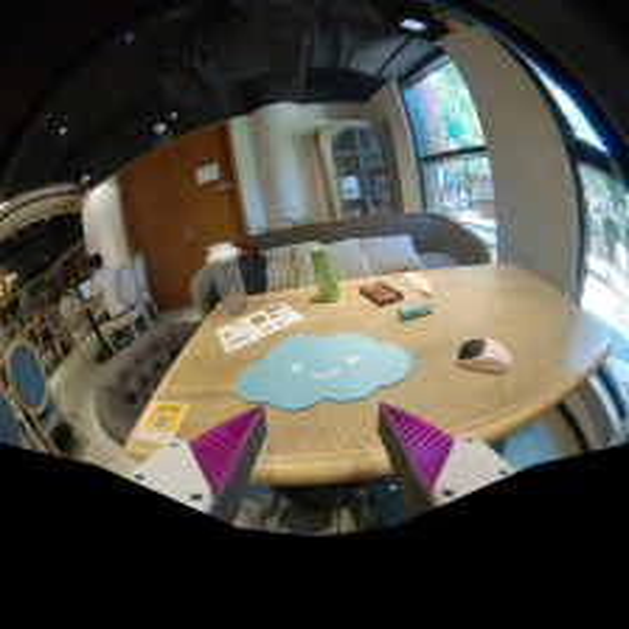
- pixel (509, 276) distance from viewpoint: 0.64 meters.
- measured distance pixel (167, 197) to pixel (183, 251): 0.83 meters.
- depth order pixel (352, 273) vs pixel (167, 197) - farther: Pixel (167, 197).
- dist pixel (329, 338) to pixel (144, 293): 3.09 meters.
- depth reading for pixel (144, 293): 2.62 meters.
